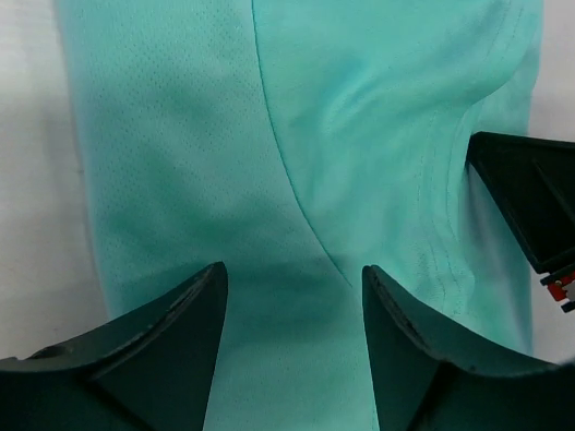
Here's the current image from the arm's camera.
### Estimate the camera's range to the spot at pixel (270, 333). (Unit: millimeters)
168

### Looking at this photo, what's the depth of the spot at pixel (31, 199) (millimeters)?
126

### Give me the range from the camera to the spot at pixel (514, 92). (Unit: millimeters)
247

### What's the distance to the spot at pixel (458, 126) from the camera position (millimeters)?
216

